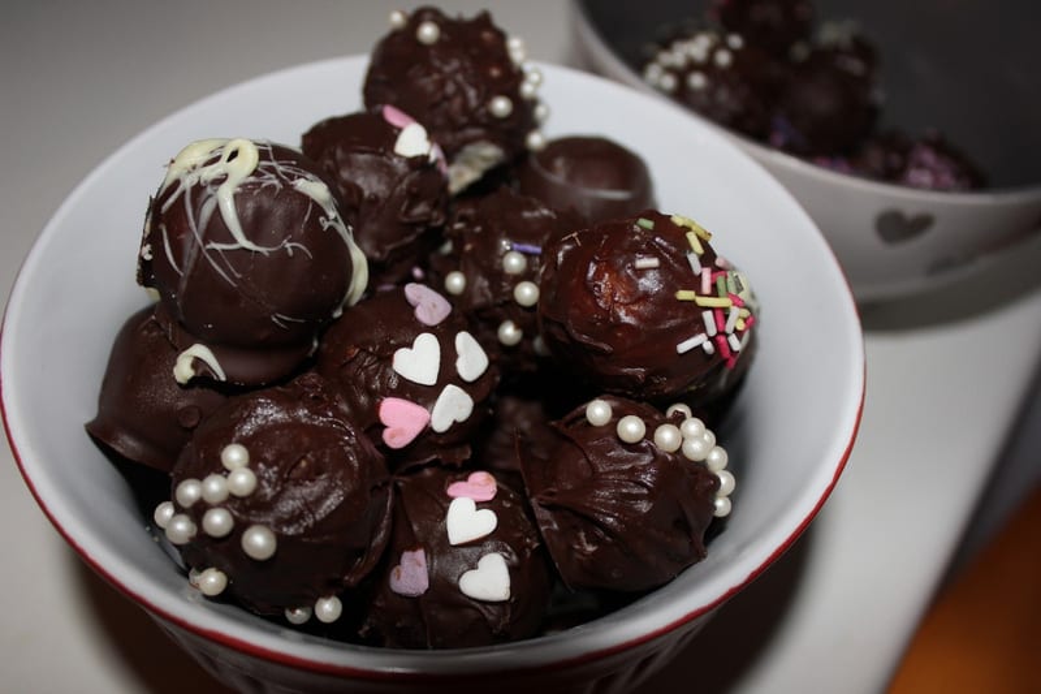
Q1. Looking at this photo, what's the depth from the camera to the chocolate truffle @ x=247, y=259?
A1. roughly 21.5 centimetres

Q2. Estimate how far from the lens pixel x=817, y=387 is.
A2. roughly 23.0 centimetres

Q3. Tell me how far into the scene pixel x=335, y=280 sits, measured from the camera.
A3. roughly 22.4 centimetres

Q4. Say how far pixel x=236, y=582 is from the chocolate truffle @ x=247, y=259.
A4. roughly 4.8 centimetres

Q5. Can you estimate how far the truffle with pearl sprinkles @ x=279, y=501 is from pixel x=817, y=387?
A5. roughly 8.7 centimetres

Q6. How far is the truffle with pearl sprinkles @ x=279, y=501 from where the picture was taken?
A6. roughly 20.6 centimetres

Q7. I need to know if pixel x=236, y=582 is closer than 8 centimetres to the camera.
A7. no

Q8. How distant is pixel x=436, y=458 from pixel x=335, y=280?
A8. roughly 3.2 centimetres

